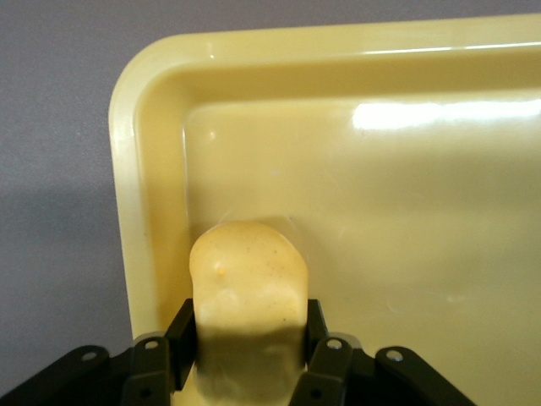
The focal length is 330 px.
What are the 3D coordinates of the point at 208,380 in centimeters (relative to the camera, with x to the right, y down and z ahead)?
(-2.7, 7.2, 13.4)

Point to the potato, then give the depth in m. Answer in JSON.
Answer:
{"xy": [248, 296], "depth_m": 0.130}

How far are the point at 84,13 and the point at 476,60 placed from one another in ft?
0.673

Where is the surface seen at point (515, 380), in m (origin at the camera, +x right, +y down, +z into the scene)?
(0.140, 0.101, 0.189)

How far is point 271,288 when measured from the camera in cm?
13.1

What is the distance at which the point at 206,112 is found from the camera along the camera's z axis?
0.603 feet

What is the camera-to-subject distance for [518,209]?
18.0 cm

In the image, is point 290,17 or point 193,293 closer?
point 193,293

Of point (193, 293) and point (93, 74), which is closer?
point (193, 293)

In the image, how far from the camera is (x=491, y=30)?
14.4 cm

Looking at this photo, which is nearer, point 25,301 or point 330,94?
point 330,94

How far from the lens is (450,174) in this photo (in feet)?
0.591

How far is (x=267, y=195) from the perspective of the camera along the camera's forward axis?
0.614 feet

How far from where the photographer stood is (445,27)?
14.4 centimetres

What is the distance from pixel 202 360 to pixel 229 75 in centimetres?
13.0

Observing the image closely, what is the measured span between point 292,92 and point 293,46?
0.095 ft

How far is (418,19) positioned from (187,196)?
15.8 cm

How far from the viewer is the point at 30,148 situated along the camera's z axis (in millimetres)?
189
